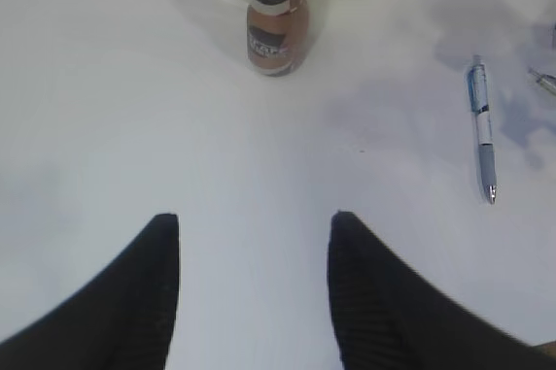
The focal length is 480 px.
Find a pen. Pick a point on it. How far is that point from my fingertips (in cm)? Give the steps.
Where the fingertips would meet: pixel (254, 247), depth ≈ 12.0 cm
Pen: pixel (476, 76), depth ≈ 47.7 cm
Forward = object depth - fingertip depth = 47.7 - 12.0 = 35.7 cm
Right of the fingertips ≈ 22.7 cm
Down from the fingertips ≈ -7.7 cm
Straight-line distance = √(forward² + right² + down²) = √(35.7² + 22.7² + (-7.7)²) = 43.0 cm
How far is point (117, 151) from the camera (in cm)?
46.8
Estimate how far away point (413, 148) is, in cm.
46.2
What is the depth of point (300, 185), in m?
0.45
